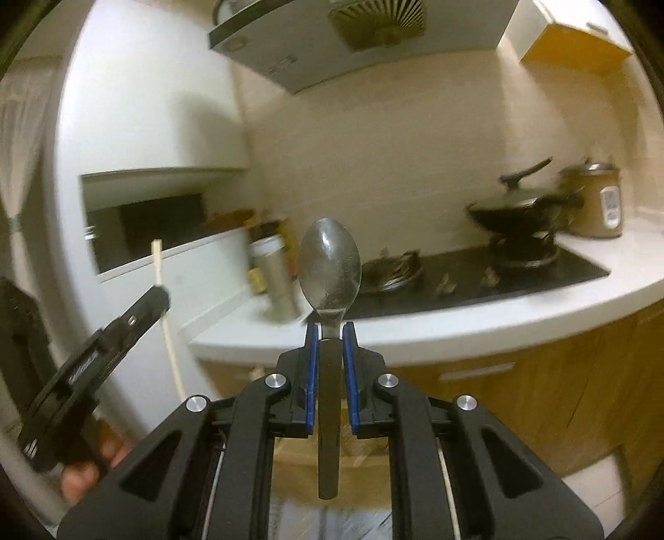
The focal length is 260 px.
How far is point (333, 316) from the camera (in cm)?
13.0
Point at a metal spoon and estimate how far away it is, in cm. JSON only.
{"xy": [319, 278], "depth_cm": 13.2}
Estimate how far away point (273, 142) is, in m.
0.970
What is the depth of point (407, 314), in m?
0.477
